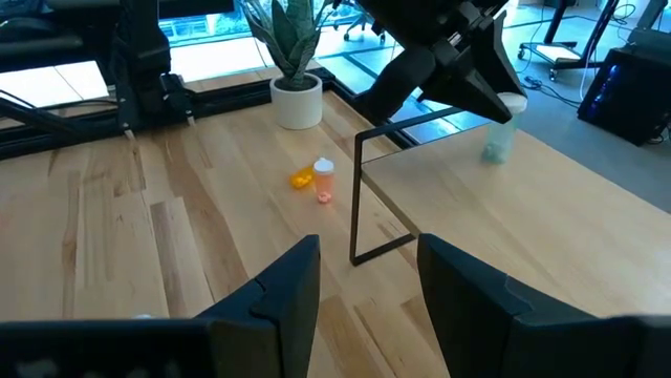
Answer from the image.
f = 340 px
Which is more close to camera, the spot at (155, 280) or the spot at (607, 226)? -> the spot at (607, 226)
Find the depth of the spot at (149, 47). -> 0.55 metres
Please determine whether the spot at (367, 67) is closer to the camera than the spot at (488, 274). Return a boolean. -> false
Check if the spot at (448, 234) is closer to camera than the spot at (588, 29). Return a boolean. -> true
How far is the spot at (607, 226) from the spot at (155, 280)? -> 0.45 metres
